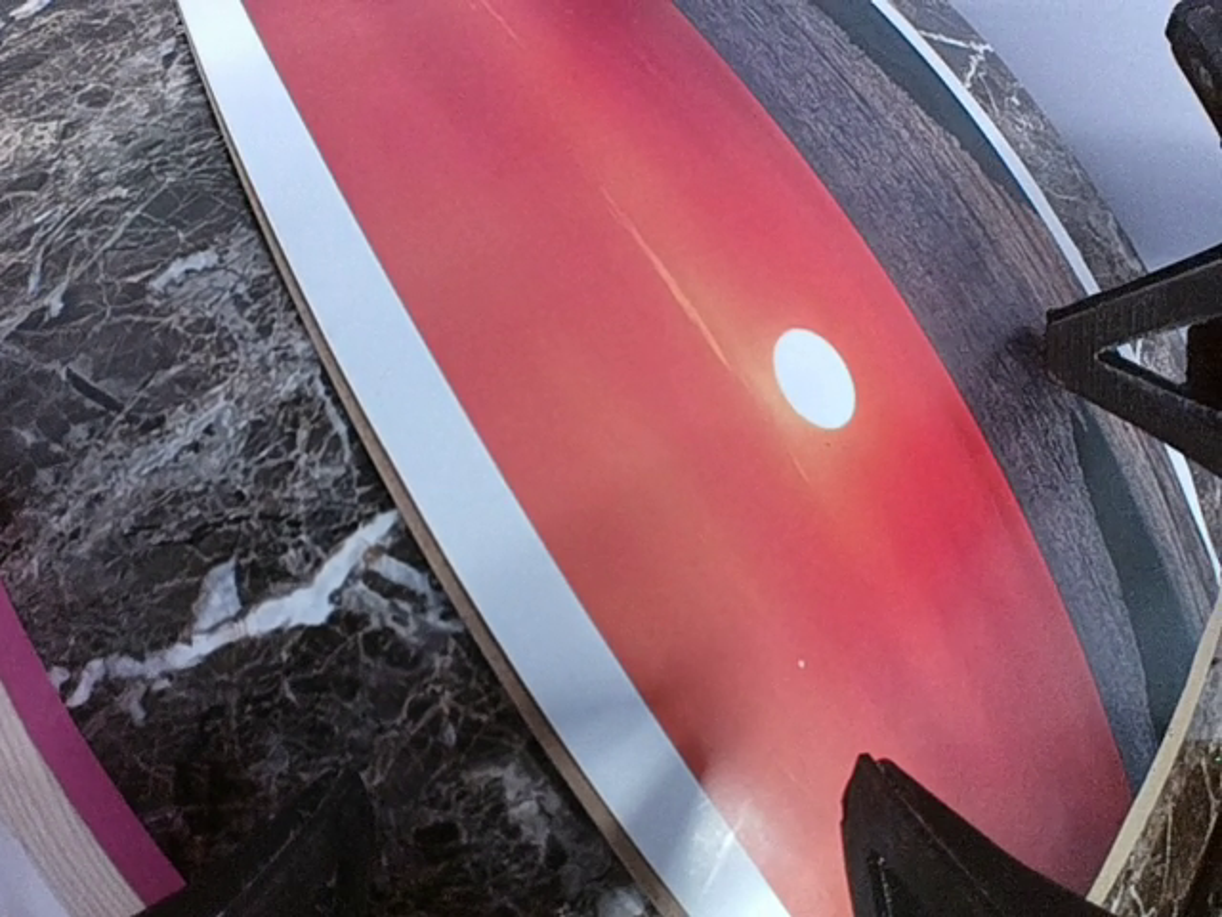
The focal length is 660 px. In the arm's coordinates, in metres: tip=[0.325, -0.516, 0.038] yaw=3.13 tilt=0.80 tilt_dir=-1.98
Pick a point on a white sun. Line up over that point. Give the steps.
White sun: pixel (812, 371)
Going straight down, the gripper lands at: (571, 787)
Offset right in the picture ≈ 0.061 m
Offset up in the picture ≈ 0.090 m
Picture right, in the arm's axes = (cos(yaw), sin(yaw)) = (cos(3.13), sin(3.13)) = (-1.000, 0.012)
Picture up, in the arm's axes = (-sin(yaw), cos(yaw)) = (-0.012, -1.000)
Move = offset right × picture right + offset up × picture up = 0.061 × (-1.000, 0.012) + 0.090 × (-0.012, -1.000) = (-0.062, -0.089) m
Target = tip + move = (0.325, -0.516) + (-0.062, -0.089) = (0.263, -0.605) m
Length of the move = √((-0.062)² + (-0.089)²) = 0.108 m
Lined up already (within 0.02 m)? 0.108 ≥ 0.02, so no
